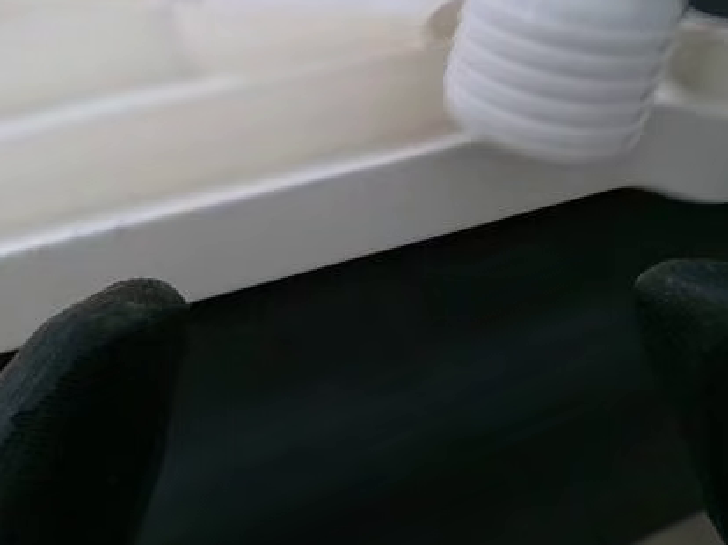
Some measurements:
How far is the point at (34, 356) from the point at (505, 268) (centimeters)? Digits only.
12.6
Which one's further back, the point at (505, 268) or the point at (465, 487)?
point at (505, 268)
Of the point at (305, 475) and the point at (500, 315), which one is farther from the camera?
point at (500, 315)
